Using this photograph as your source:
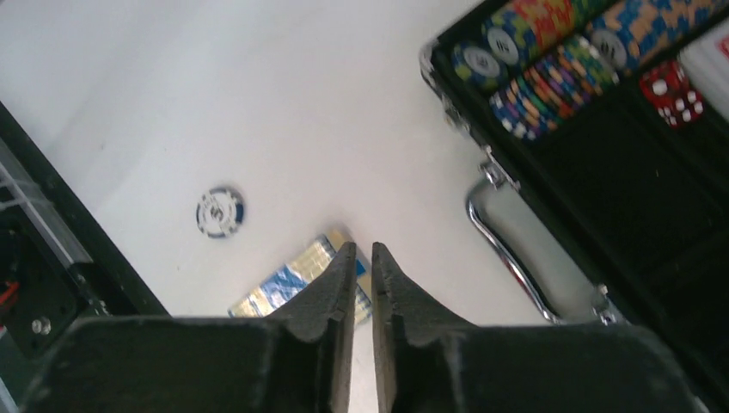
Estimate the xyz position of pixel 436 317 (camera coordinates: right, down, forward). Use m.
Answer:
(0.015, 0.024, 0.080)

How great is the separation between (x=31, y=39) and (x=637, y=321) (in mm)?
586

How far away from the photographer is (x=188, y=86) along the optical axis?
13.12 inches

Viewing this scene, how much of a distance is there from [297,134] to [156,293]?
0.593ft

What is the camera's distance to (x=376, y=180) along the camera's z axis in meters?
0.282

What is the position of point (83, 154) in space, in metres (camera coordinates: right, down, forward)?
(-0.272, -0.050, 0.351)

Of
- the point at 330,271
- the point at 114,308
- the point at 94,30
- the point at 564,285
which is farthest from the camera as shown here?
the point at 94,30

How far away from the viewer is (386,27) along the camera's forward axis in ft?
0.970

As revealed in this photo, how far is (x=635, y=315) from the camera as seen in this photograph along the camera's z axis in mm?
199

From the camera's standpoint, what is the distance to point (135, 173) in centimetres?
33.4

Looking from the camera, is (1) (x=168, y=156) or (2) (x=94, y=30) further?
(2) (x=94, y=30)

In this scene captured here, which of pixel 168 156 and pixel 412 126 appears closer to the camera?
pixel 412 126

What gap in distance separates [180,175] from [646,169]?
352 millimetres

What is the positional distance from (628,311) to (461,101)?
0.507 feet

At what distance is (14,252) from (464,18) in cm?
42.7

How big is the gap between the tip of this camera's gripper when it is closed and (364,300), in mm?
119

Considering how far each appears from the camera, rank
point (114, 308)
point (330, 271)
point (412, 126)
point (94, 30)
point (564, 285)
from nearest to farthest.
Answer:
point (330, 271)
point (564, 285)
point (412, 126)
point (114, 308)
point (94, 30)

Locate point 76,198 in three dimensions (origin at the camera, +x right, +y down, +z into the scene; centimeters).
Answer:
(-27.8, -0.8, 35.0)

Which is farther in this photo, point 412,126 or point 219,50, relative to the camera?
point 219,50

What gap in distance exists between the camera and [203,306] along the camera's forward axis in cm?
30.1

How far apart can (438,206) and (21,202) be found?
39.5cm

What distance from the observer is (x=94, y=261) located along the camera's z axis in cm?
33.7

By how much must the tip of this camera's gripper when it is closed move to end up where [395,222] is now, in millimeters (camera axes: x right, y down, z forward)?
(22, -5, 124)

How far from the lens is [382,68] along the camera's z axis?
0.959ft

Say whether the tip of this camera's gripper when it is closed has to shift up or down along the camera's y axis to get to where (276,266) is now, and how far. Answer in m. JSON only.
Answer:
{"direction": "down", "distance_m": 0.030}

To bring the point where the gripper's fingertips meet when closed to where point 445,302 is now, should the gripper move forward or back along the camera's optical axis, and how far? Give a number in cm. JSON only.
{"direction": "back", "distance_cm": 6.3}

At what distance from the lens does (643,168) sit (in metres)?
0.233
